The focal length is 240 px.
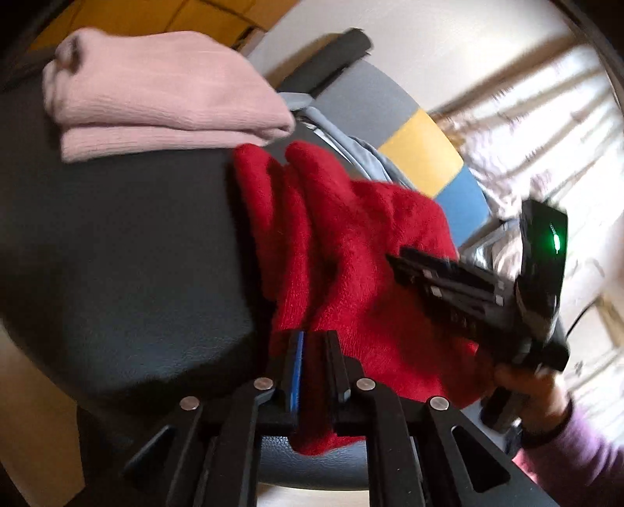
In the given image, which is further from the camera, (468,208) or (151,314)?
(468,208)

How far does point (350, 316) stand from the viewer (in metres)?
0.140

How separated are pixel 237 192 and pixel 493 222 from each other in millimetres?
1782

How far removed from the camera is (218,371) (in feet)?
0.379

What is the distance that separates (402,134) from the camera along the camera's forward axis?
950 mm

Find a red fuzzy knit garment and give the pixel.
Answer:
[350, 249]

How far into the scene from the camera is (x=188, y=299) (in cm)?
12.8

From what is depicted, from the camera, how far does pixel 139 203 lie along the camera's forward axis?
135 mm

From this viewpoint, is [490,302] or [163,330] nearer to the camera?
[163,330]

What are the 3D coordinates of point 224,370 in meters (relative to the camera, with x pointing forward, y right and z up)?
(0.118, -0.047, -0.054)

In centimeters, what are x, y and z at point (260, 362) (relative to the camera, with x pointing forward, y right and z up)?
(13.5, -3.0, -5.5)

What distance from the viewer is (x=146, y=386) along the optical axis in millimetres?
85

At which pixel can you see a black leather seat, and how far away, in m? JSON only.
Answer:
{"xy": [117, 249], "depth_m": 0.109}

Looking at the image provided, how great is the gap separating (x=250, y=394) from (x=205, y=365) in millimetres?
56

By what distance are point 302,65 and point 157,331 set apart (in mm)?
1319

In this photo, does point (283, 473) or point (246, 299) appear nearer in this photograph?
point (283, 473)

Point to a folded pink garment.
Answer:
(155, 97)

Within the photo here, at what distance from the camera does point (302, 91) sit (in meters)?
0.919

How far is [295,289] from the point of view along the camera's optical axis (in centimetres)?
13.9

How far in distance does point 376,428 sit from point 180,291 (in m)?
0.123
